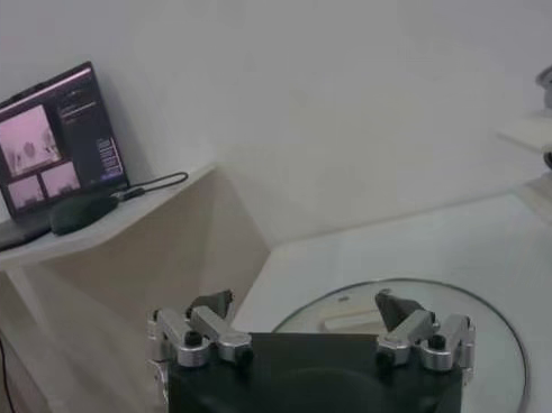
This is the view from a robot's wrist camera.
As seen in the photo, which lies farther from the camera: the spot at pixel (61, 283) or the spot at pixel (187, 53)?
spot at pixel (61, 283)
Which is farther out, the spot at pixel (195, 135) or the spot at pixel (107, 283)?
spot at pixel (107, 283)
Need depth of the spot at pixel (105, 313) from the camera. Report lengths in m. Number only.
0.963
